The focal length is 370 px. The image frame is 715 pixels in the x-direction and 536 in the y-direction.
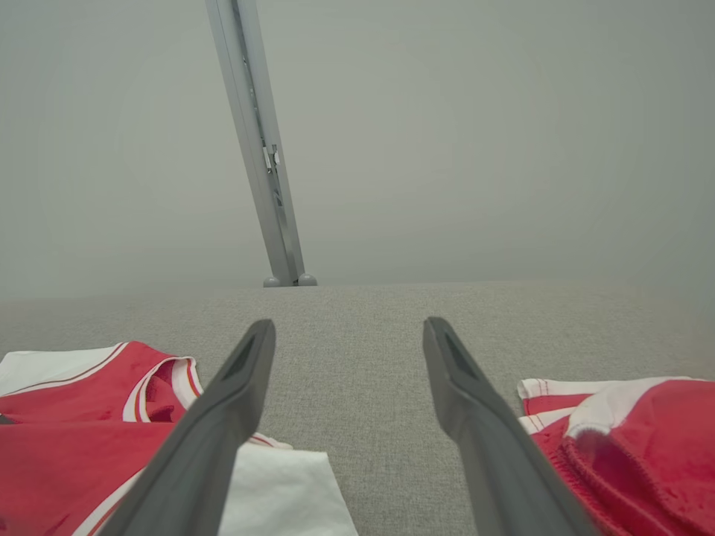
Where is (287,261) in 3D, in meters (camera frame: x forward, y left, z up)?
(0.780, 0.152, 0.013)

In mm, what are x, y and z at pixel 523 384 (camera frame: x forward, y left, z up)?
(265, -120, -85)

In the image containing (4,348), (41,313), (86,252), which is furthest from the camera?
(86,252)

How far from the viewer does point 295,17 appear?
583 millimetres

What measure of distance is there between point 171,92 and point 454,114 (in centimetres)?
48.1

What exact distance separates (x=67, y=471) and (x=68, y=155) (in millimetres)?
753

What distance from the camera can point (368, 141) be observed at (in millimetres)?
651

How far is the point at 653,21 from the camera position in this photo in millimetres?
531

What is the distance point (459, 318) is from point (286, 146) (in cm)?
46.4

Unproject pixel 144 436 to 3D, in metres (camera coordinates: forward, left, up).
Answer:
(0.213, 0.133, -0.104)

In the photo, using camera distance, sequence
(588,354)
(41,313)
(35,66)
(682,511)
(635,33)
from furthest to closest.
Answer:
(35,66)
(635,33)
(41,313)
(588,354)
(682,511)

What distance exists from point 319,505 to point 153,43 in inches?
28.68

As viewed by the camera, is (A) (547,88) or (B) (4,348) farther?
(A) (547,88)

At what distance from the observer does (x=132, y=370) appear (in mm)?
305

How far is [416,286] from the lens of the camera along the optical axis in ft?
1.48

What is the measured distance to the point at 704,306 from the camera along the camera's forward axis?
70.3 centimetres

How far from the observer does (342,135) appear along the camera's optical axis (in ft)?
2.14

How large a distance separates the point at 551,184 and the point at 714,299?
1.321 feet

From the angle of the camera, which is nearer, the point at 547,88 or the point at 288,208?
the point at 547,88

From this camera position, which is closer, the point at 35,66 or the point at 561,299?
the point at 561,299

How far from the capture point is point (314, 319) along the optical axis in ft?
1.27

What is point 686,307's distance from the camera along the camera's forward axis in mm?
377

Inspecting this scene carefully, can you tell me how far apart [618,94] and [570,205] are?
0.18m
